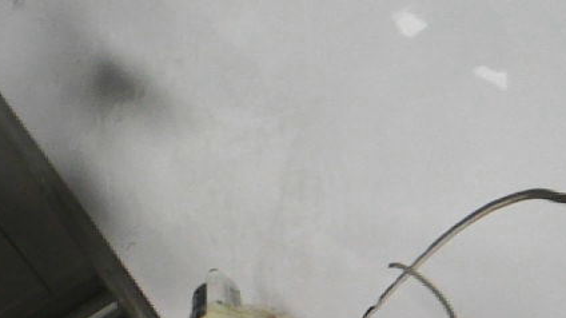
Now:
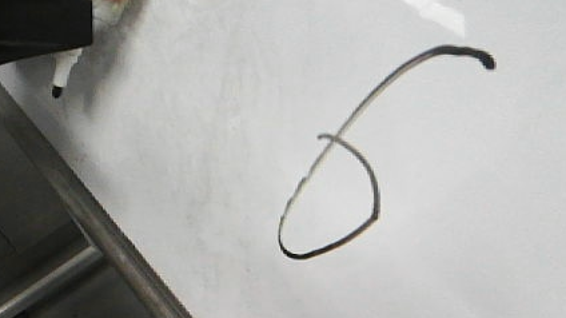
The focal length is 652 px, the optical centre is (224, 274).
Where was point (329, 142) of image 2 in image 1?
[402, 272]
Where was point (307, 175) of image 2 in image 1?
[376, 304]
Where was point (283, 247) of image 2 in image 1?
out of view
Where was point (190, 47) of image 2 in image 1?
[248, 150]
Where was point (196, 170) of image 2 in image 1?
[250, 278]
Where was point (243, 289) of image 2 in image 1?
out of view
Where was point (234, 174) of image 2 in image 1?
[291, 288]
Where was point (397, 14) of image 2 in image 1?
[485, 147]
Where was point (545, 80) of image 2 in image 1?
out of view
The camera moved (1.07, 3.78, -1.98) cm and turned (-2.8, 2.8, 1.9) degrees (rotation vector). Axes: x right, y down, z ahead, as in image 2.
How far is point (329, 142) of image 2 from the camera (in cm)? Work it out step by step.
In image 1: (402, 272)
Lens distortion: small
Without the rotation = (402, 272) rotated by (2.8, -2.8, -1.9) degrees = (368, 235)
Parallax in y = 235 - 142 = 93 px
Pixels from centre = 235 - 274 = -39 px
Depth = (focal length * move down - pixels from centre * move ahead) / parallax = (652 * 3.78 - (-39) * (-1.98)) / 93 = (2464.56 - 77.22) / 93 = 2387.34 / 93 = 25.7 cm
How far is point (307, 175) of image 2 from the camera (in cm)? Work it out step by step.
In image 1: (376, 304)
Lens distortion: small
Without the rotation = (376, 304) rotated by (2.8, -2.8, -1.9) degrees = (343, 267)
Parallax in y = 267 - 175 = 92 px
Pixels from centre = 267 - 274 = -7 px
Depth = (focal length * move down - pixels from centre * move ahead) / parallax = (652 * 3.78 - (-7) * (-1.98)) / 92 = (2464.56 - 13.86) / 92 = 2450.7 / 92 = 26.6 cm
